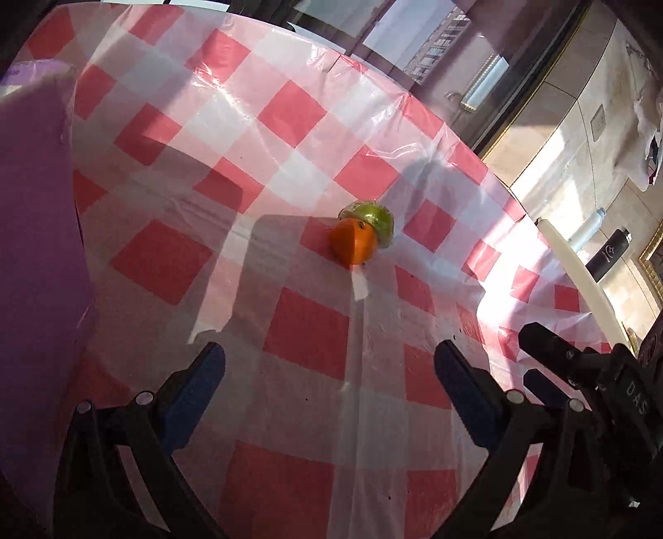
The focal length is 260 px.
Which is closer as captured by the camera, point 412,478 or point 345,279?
point 412,478

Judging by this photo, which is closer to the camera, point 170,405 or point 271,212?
point 170,405

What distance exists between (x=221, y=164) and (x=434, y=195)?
244 mm

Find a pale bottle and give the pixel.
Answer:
[588,228]

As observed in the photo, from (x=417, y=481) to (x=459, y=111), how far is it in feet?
6.493

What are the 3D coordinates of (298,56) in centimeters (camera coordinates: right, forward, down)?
(-3.1, 18.3, -21.5)

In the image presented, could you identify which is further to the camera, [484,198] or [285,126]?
[484,198]

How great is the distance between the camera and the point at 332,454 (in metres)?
0.117

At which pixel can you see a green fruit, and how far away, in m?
[370, 219], 0.239 m

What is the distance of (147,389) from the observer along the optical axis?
0.295 ft

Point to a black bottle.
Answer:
(609, 255)

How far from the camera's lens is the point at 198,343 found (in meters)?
0.122

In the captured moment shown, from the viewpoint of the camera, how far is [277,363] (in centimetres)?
14.1

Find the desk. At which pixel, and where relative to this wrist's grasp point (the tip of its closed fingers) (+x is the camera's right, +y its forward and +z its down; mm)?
(314, 331), offset (-10, 41, 5)

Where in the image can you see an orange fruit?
[352,243]

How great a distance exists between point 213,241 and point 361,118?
0.190 m

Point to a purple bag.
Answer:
[37, 231]

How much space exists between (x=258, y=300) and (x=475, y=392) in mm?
136

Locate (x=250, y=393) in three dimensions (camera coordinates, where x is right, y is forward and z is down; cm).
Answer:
(-4.2, 12.0, 6.3)

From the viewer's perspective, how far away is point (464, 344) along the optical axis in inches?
10.48

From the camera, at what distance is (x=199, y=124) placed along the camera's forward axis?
0.665ft

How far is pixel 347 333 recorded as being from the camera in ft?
0.611

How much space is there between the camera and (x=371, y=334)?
7.78 inches
